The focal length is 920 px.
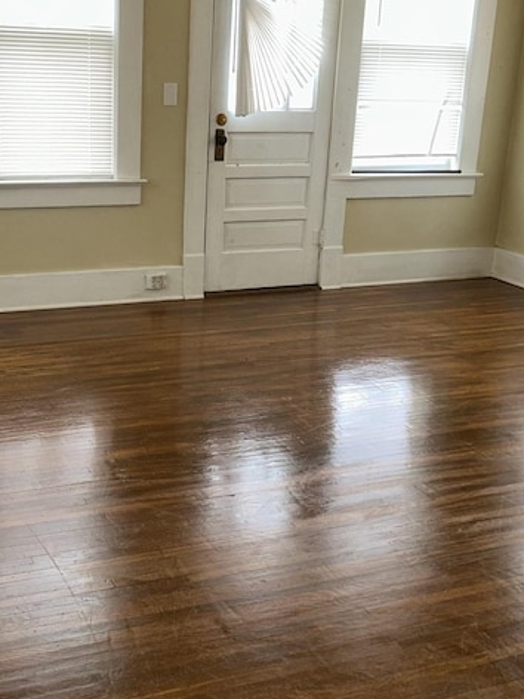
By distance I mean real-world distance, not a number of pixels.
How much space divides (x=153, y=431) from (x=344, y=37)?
3.07 m

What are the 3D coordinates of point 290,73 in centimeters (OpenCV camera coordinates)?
(17, -167, 557)

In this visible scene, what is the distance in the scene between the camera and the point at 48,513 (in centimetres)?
306

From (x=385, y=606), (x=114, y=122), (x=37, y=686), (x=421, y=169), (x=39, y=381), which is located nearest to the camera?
(x=37, y=686)

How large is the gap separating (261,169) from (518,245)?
196 centimetres

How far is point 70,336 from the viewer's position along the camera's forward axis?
15.9 ft

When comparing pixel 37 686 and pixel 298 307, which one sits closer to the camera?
pixel 37 686

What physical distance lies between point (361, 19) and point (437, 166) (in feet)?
3.74

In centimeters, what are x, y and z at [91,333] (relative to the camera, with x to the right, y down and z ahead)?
(-92, -8, 491)

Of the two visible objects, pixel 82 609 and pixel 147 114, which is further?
pixel 147 114

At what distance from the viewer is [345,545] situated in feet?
9.88

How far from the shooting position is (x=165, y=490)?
129 inches

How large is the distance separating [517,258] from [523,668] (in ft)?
14.3

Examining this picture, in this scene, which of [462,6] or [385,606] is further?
[462,6]

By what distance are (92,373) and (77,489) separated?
3.85 feet

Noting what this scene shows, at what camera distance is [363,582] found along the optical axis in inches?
111

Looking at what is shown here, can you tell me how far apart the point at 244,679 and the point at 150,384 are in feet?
6.84

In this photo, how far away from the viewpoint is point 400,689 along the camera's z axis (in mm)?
2352

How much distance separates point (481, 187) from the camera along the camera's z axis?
6417mm

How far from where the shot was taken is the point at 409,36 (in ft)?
19.1

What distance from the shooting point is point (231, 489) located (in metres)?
3.32

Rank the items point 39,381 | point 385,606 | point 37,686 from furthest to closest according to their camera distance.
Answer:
point 39,381
point 385,606
point 37,686

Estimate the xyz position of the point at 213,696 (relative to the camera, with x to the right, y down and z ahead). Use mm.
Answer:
(-120, 851, 2266)
